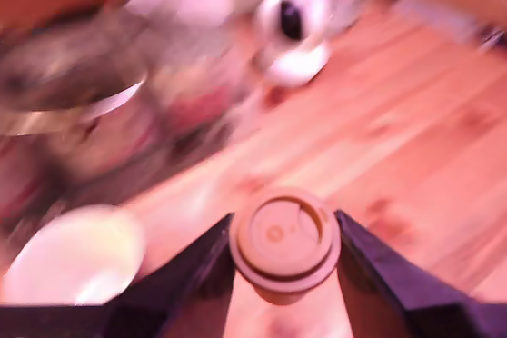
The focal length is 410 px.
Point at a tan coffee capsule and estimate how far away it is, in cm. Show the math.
Location: (283, 243)
Opposite edges: (243, 275), (329, 208)
Span in pixels = sqrt((329 - 243)^2 + (275 - 208)^2) = 109 px
Actual span: about 2.8 cm
Distance = focal length * actual span / span in pixels = 410 * 2.8 / 109 = 10.5 cm
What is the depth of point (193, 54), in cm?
38.3
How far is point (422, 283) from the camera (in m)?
0.085
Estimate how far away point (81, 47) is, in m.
0.372
